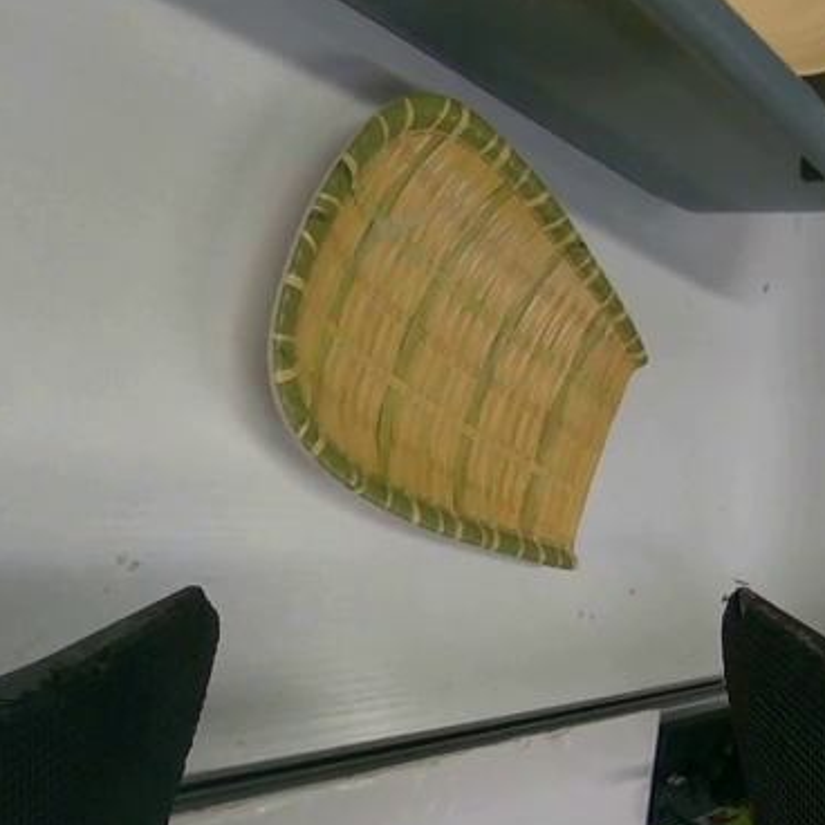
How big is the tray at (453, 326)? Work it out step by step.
Physical size ≈ 16.6 cm
Opposite edges: (396, 513), (520, 155)
Apparent size = sqrt((520 - 396)^2 + (513 - 155)^2) = 379 px
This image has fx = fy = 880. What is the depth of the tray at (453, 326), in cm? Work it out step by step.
Distance = focal length * physical size / apparent size = 880 * 16.6 / 379 = 38.5 cm
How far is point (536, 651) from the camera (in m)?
0.478
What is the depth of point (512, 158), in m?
0.380
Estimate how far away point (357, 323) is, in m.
0.359
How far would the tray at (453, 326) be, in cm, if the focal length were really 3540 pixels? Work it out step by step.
Distance = focal length * physical size / apparent size = 3540 * 16.6 / 379 = 155.1 cm
